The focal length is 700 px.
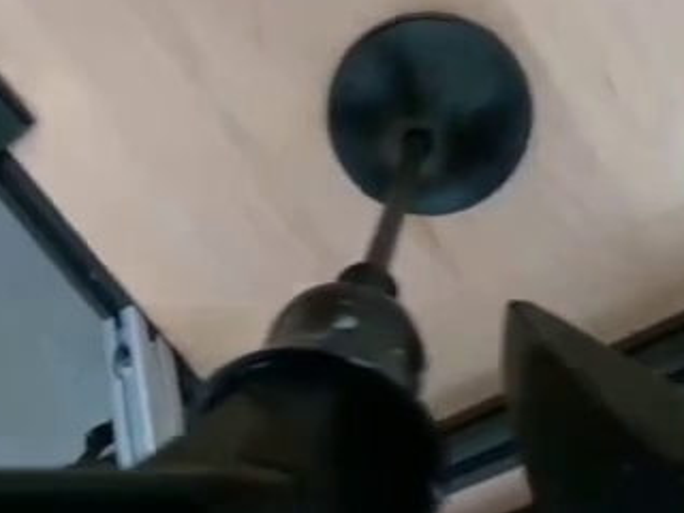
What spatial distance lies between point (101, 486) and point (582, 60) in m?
0.213

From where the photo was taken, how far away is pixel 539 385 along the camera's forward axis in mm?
85

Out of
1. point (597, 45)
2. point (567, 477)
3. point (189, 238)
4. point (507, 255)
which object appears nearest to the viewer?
point (567, 477)

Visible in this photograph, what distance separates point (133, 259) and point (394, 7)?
14.5 cm

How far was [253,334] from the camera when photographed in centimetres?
28.7

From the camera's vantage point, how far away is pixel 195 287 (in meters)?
0.281

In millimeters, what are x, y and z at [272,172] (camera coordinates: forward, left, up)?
(251, 25, 31)

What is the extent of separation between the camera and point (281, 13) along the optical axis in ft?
0.734

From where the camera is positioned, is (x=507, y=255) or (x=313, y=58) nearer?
(x=313, y=58)

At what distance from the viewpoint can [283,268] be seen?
0.269 m

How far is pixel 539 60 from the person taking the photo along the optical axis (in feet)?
0.709

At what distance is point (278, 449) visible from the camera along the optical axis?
6.3 cm

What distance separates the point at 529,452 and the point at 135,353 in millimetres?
234

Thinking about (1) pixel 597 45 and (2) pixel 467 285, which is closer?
(1) pixel 597 45

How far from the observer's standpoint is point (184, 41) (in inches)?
9.23

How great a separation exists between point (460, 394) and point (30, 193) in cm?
18.9

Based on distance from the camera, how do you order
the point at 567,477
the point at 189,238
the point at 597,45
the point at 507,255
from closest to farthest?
1. the point at 567,477
2. the point at 597,45
3. the point at 507,255
4. the point at 189,238

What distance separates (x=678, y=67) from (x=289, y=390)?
0.190 m

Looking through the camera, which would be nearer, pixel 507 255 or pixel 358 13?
pixel 358 13

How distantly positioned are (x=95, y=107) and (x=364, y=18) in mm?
106

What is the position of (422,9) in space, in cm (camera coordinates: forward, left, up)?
(21.5, -2.6, 8.0)

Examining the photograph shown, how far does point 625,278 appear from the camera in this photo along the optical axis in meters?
0.246

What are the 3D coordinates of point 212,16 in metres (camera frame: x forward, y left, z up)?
(0.228, 0.044, 0.081)
